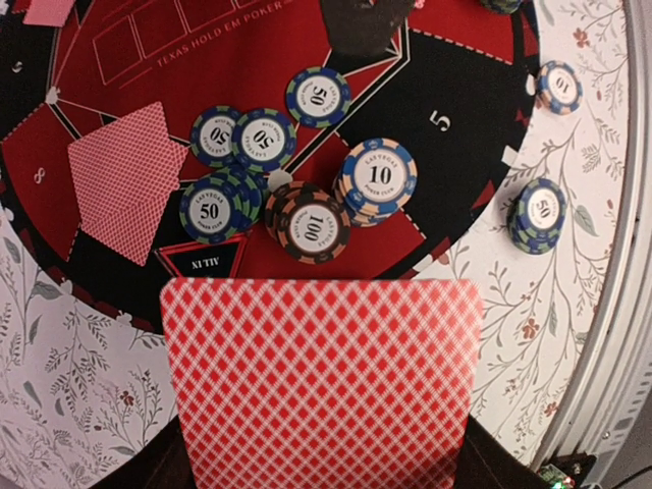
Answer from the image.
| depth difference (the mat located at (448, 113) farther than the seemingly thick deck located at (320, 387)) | 0.139 m. |
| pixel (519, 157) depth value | 0.208 m. |
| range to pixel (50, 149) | 0.208 m. |
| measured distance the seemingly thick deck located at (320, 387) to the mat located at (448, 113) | 0.195 m. |
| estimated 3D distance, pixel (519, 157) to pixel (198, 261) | 0.226 m. |
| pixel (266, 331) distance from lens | 0.063 m. |
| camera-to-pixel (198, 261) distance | 0.214 m. |
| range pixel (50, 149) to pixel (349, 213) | 0.235 m. |
